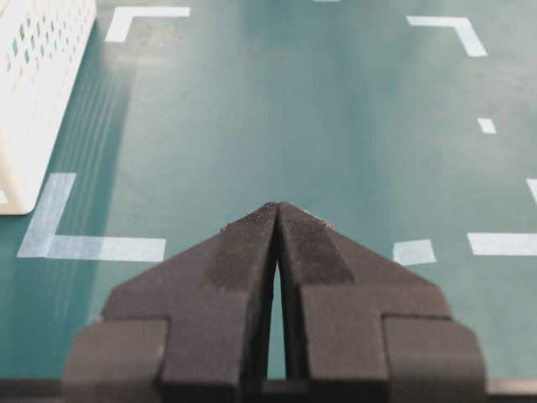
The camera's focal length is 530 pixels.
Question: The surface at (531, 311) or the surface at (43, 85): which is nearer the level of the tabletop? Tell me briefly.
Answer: It's the surface at (531, 311).

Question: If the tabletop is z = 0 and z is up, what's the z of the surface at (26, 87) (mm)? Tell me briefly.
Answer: It's 67 mm up.

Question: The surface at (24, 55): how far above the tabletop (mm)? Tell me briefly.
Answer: It's 83 mm up.

